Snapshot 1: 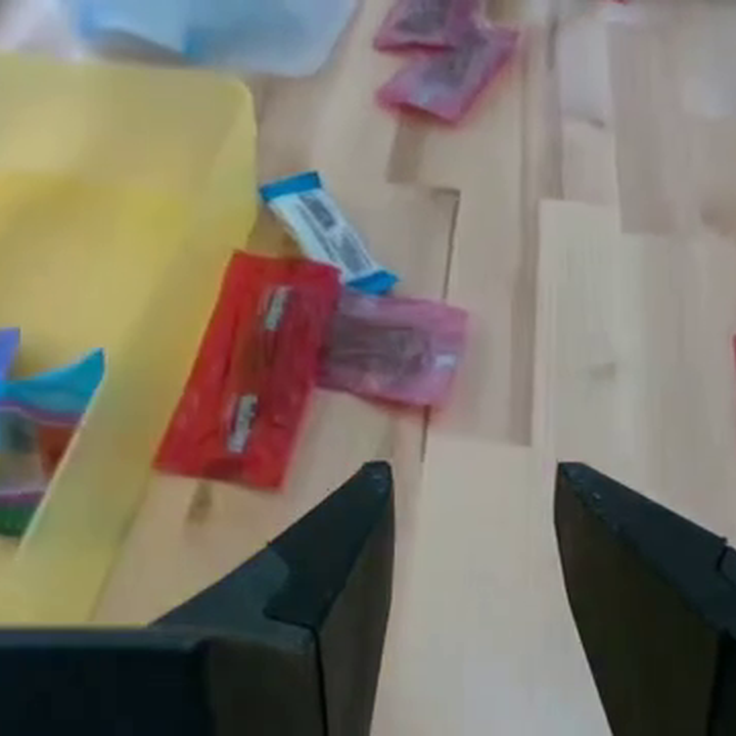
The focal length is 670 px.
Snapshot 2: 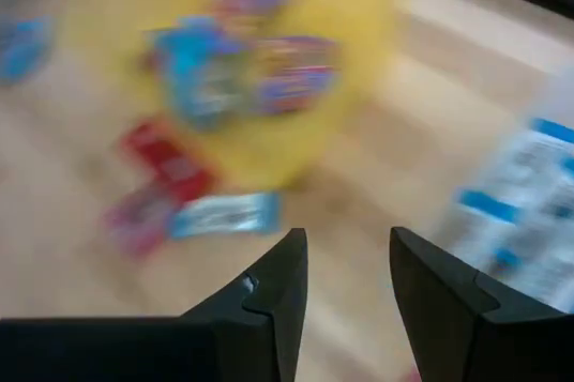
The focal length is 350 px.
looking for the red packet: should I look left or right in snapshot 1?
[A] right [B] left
[B] left
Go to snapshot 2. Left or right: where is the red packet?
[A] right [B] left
[B] left
